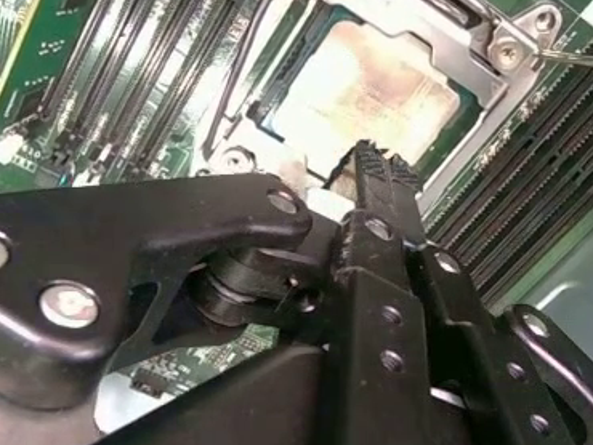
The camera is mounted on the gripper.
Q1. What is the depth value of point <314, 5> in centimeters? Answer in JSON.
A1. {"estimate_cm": 16.8}

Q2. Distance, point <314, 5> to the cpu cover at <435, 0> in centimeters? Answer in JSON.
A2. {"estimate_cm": 3.2}

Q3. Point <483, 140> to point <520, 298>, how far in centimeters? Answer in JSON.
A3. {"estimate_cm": 6.6}

